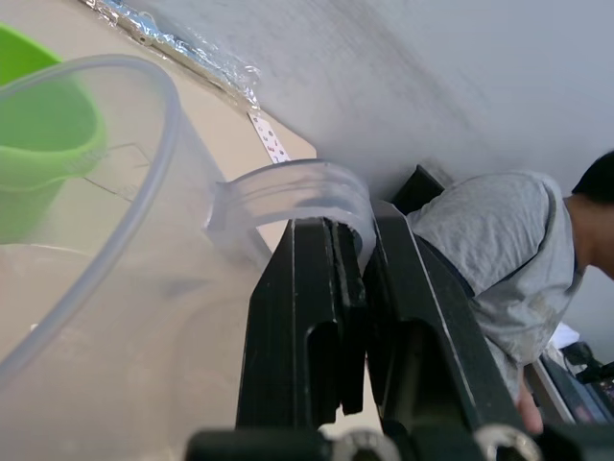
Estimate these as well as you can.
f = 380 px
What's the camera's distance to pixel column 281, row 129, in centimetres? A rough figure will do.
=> About 74 centimetres from the camera.
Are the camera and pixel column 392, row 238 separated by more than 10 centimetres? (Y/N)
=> N
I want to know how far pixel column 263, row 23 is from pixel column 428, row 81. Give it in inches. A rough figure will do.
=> About 13 inches.
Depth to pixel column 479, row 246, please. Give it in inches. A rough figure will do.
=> Around 26 inches.
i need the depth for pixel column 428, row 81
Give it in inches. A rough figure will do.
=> Depth: 29 inches.
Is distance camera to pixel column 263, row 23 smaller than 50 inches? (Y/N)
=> Y
